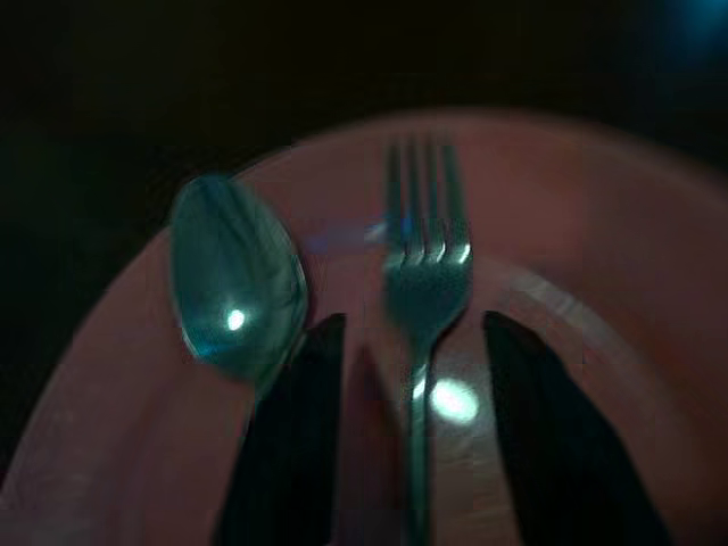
Input: distance from camera to the spoon seen at <237, 279>? Use centimetres.
Output: roughly 12.2 centimetres
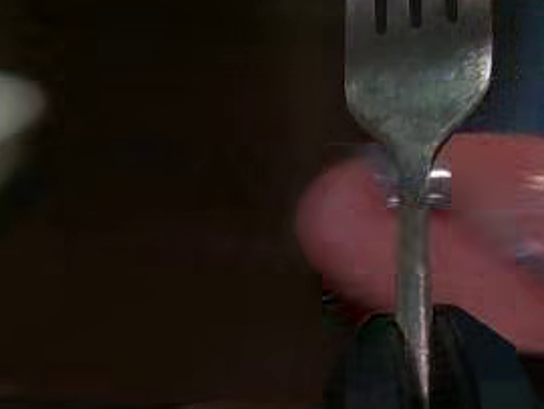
Input: distance from camera to the spot at <476, 349>? Use centimetres.
Output: roughly 9.0 centimetres
